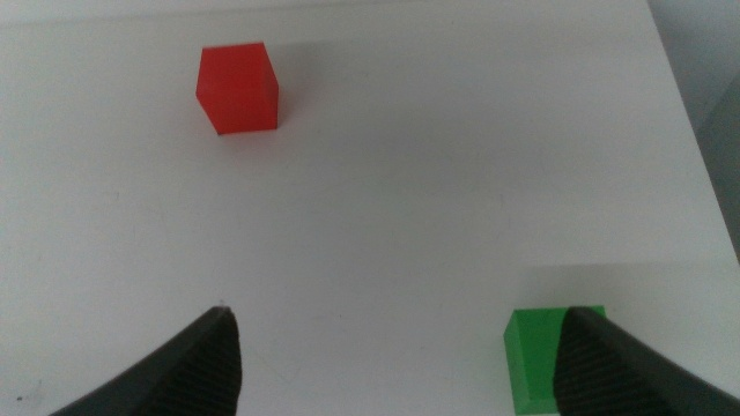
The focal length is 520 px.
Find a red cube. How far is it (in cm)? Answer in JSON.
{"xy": [237, 88], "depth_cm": 40.3}
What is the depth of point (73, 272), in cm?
38.9
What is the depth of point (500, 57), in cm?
46.6
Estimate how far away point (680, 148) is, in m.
0.40
